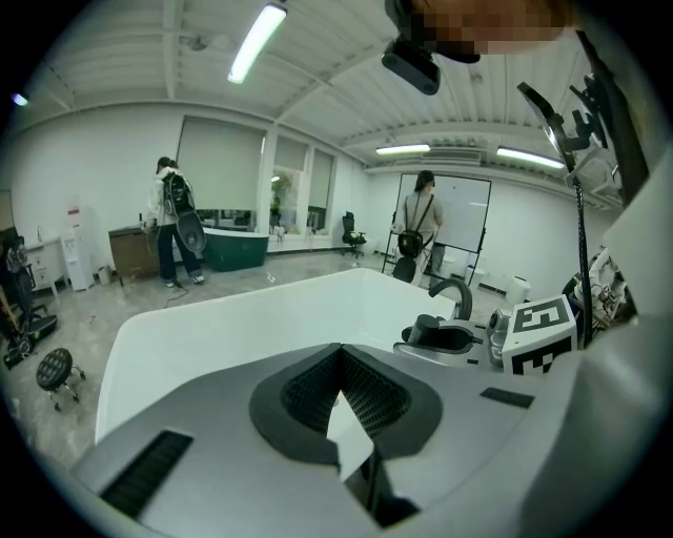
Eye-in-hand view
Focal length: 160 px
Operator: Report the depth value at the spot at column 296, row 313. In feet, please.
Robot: Approx. 2.7 feet
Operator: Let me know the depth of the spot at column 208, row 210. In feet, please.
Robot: Approx. 7.3 feet
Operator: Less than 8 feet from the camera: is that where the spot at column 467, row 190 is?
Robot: Yes
